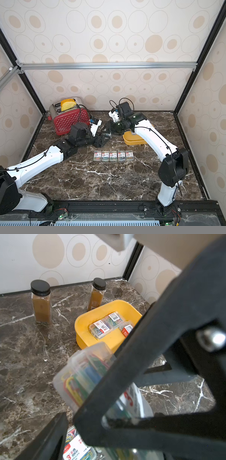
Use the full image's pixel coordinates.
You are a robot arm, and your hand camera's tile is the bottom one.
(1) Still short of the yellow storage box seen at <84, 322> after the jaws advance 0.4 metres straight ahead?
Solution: no
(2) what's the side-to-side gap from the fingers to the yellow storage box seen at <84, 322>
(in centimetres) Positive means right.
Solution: -7.5
